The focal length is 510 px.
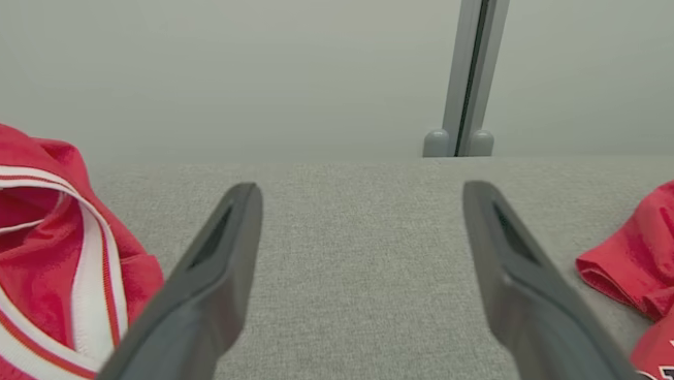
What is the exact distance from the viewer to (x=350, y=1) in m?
0.662

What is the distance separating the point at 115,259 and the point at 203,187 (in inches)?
6.60

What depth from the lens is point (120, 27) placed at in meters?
0.660

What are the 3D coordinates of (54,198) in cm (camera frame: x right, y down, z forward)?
(-13.3, 0.4, 24.8)

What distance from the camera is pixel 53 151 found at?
0.918 ft

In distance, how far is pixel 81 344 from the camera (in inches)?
8.94

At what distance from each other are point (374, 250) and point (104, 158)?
0.570 m

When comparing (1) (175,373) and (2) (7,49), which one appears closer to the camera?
(1) (175,373)

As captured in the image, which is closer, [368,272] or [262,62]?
[368,272]

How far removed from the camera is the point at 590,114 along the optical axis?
780 mm

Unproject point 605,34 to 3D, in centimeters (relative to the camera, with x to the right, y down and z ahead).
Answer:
(39.7, -23.0, 70.8)

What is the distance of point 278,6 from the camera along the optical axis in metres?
0.660

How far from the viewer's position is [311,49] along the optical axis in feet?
2.279

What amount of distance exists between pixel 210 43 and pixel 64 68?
0.195m

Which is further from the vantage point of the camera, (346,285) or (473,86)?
(473,86)

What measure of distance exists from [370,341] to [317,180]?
0.574 feet

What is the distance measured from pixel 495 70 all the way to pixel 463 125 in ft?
0.337

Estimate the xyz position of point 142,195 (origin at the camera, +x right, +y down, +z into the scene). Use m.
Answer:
(-0.146, 0.004, 0.394)

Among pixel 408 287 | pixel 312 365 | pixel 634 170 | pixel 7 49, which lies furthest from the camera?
pixel 7 49

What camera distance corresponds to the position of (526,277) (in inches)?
2.98

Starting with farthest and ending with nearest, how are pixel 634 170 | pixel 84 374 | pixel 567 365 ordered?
pixel 634 170, pixel 84 374, pixel 567 365

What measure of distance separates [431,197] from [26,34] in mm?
577

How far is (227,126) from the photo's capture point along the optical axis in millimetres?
750
